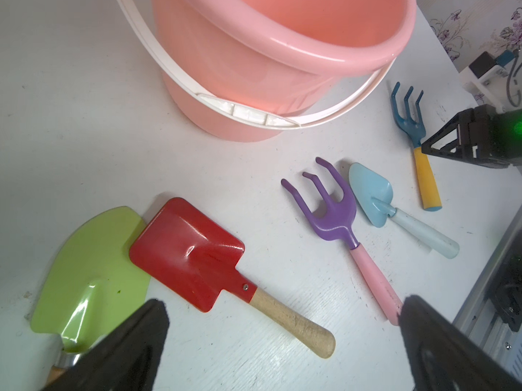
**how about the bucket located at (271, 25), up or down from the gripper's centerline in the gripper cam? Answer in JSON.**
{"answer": "up"}

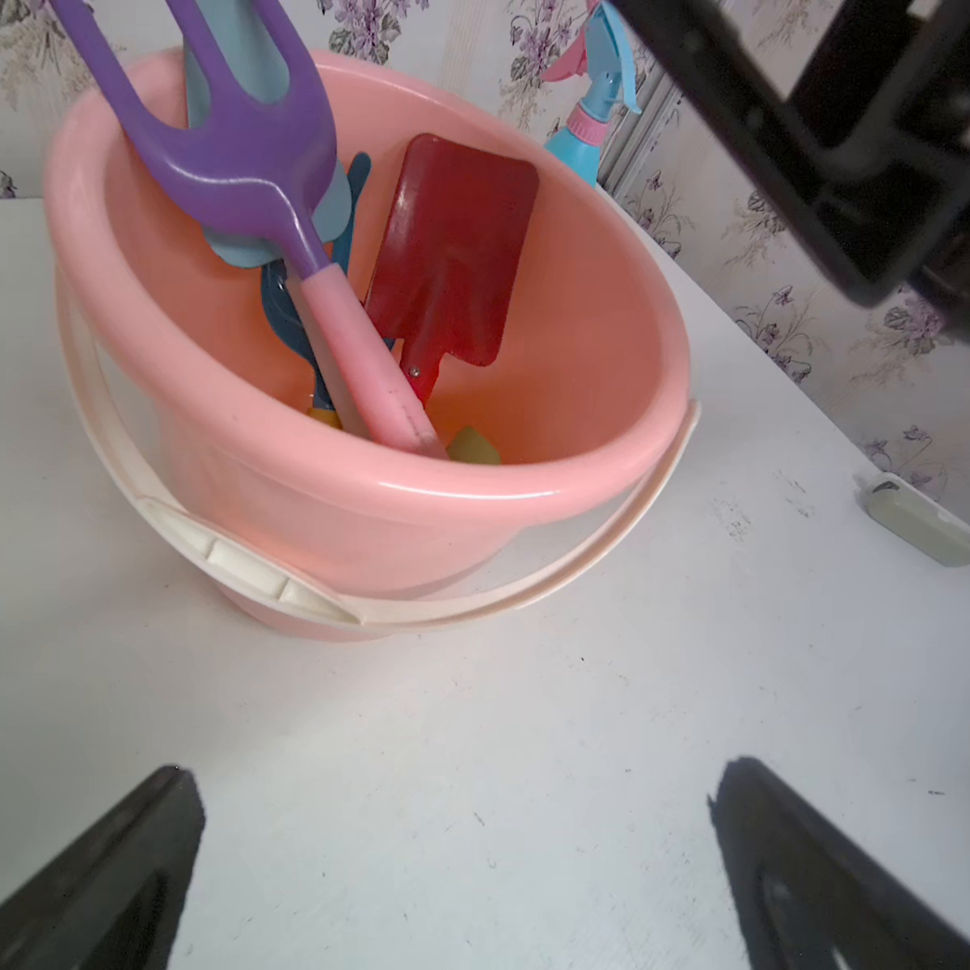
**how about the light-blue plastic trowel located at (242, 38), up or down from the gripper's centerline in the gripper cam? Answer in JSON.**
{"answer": "up"}

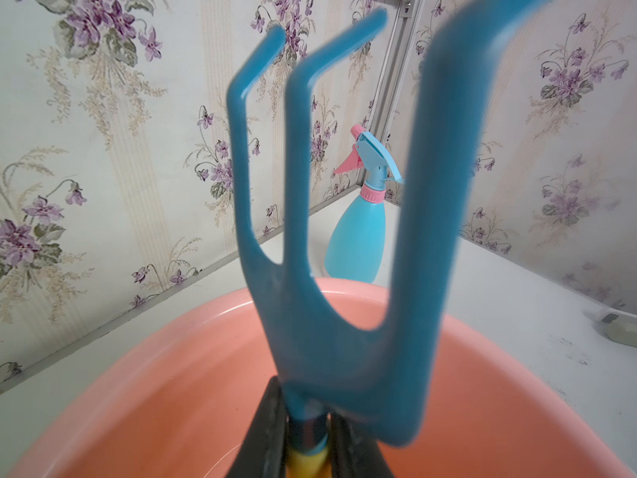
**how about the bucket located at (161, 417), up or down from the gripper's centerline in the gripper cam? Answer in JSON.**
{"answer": "down"}

